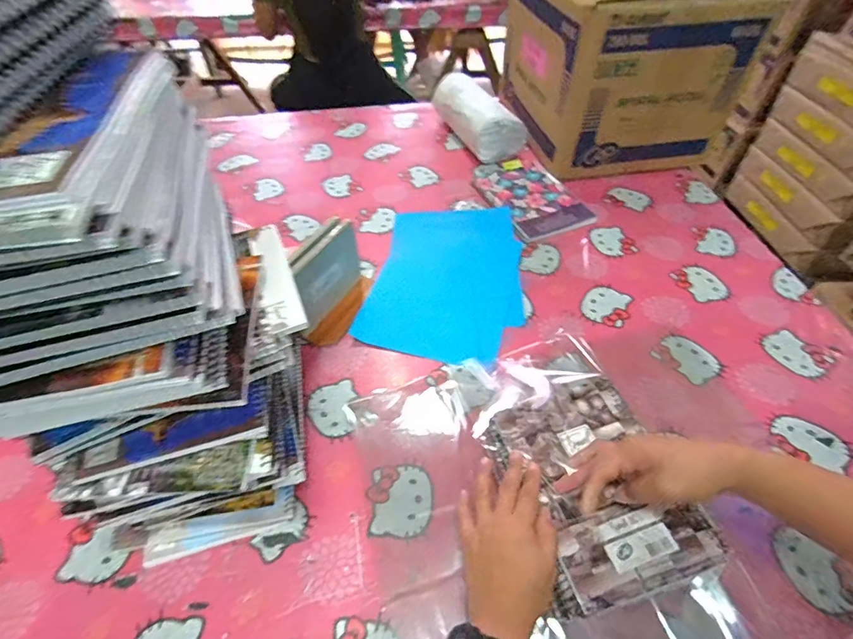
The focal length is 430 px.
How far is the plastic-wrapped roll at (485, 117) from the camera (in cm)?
96.7
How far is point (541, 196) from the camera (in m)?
0.845
